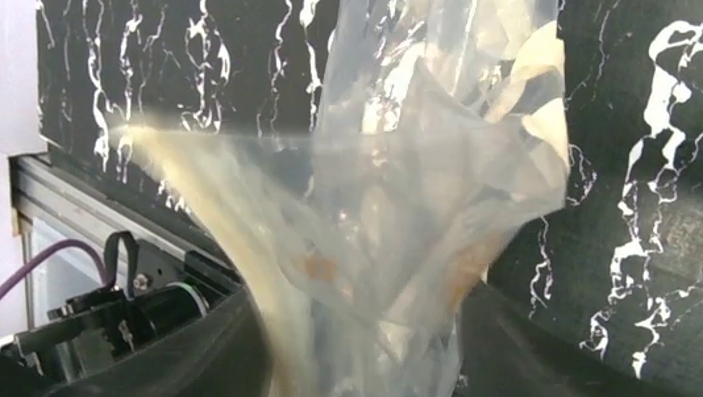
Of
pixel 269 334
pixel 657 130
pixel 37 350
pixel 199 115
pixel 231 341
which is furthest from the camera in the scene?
pixel 199 115

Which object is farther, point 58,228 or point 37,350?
point 58,228

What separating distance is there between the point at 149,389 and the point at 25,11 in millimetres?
633

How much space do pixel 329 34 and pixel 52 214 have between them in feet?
1.434

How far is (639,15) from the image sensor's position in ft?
0.847

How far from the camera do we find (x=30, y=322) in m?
0.729

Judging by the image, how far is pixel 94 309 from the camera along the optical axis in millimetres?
403

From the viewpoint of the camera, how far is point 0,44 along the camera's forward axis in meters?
0.593

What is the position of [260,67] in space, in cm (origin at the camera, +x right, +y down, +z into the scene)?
(-6.4, -9.2, 40.8)

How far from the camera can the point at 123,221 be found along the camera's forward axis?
21.78 inches

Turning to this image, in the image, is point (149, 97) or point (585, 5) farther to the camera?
point (149, 97)

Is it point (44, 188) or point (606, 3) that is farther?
point (44, 188)

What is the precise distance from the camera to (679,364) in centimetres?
27.1

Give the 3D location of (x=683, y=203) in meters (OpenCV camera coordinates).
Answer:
(0.155, 0.002, 0.259)

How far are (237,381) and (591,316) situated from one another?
236 millimetres

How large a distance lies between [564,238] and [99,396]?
26.6 cm

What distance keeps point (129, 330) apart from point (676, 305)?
0.352 m

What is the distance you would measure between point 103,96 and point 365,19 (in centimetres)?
30.2

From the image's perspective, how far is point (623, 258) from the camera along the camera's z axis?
0.279 meters

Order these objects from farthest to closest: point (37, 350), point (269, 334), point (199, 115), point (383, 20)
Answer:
point (199, 115) > point (37, 350) > point (383, 20) > point (269, 334)

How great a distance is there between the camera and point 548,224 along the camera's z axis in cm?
30.0

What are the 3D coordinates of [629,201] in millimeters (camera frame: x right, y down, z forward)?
(136, 2, 273)

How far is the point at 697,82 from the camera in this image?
0.815 ft
